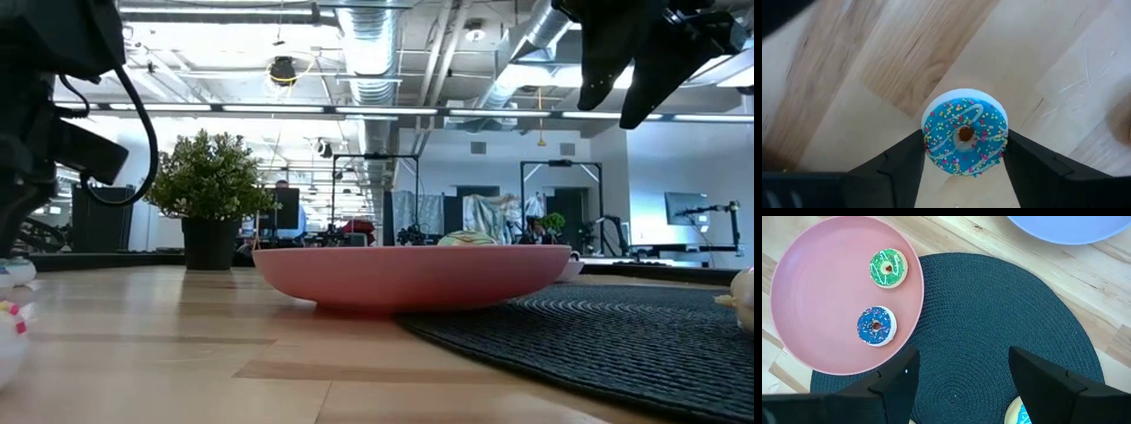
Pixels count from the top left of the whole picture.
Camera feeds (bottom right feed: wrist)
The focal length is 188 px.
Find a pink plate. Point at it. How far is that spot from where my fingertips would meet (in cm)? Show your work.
Where the fingertips would meet: at (964, 353), depth ~ 10.9 cm
Pink plate: at (808, 297), depth ~ 25.2 cm
Forward = object depth - fingertip depth = 25.2 - 10.9 = 14.3 cm
Right of the fingertips ~ -19.7 cm
Down from the fingertips ~ -5.2 cm
Total distance = sqrt(forward**2 + right**2 + down**2) = sqrt(14.3**2 + (-19.7)**2 + (-5.2)**2) = 24.9 cm
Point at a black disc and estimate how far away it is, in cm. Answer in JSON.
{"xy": [993, 343], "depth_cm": 24.1}
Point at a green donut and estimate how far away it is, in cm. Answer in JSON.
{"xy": [888, 268], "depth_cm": 23.1}
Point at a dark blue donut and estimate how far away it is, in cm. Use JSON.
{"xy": [876, 324], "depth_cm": 23.3}
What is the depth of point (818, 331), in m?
0.246
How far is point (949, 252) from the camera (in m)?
0.252
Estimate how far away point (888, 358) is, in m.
0.213
